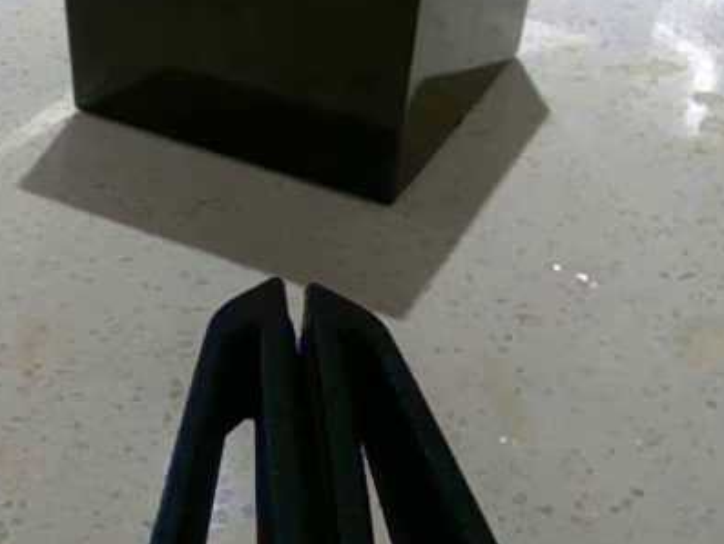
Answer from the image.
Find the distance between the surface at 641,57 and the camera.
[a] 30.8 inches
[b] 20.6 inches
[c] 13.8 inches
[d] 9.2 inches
b

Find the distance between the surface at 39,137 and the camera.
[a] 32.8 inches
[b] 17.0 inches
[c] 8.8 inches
b

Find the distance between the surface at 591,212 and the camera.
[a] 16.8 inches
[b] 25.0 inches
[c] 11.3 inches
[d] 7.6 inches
a

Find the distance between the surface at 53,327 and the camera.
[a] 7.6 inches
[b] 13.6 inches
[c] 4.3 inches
b

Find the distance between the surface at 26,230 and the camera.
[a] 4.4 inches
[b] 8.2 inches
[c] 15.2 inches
c

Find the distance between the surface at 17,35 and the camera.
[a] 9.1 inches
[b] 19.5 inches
b

